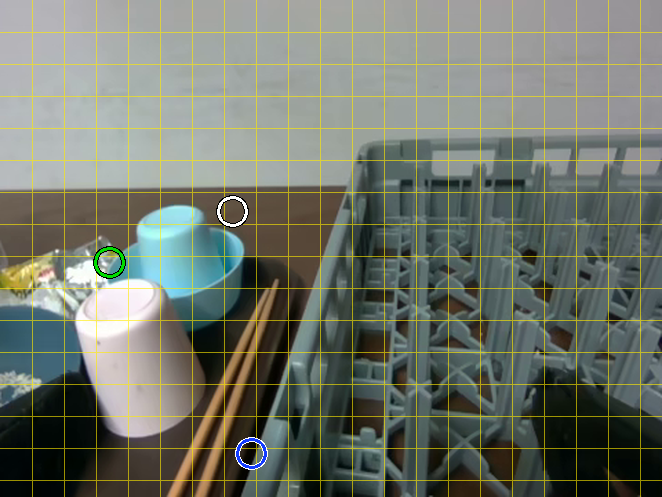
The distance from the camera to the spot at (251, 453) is 272 millimetres.
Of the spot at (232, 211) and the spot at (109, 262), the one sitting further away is the spot at (232, 211).
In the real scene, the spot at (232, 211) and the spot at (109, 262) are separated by 189 millimetres, point to point.
